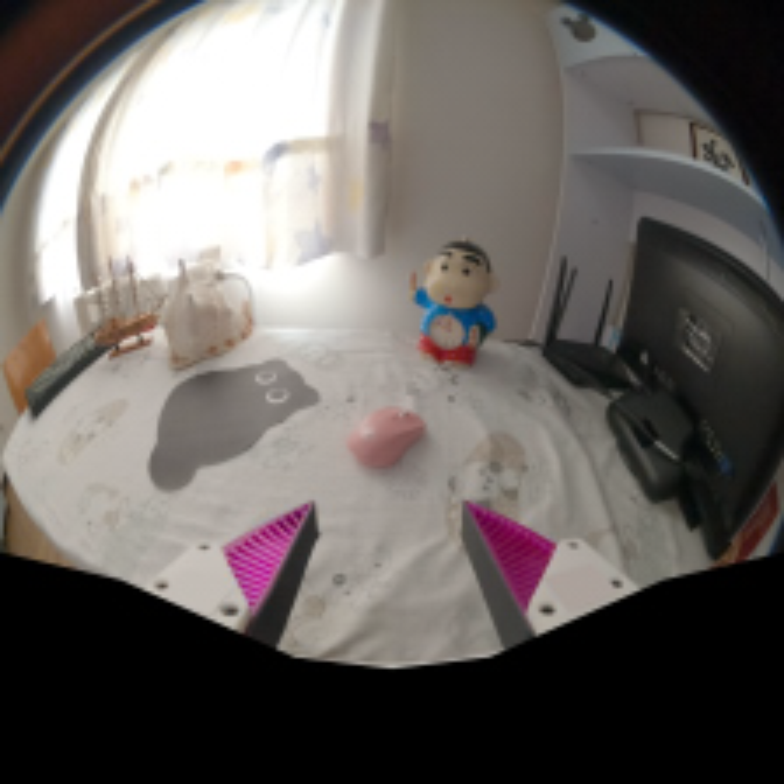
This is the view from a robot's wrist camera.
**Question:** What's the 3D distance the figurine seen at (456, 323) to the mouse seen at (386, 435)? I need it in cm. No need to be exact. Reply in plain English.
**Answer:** They're about 26 centimeters apart.

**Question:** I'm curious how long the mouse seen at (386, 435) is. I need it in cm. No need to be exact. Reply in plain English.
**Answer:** Estimated 9 centimeters.

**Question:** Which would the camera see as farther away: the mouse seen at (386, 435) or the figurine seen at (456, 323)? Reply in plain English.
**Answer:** I think the figurine.

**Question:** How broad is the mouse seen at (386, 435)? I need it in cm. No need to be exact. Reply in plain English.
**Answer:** roughly 6 centimeters

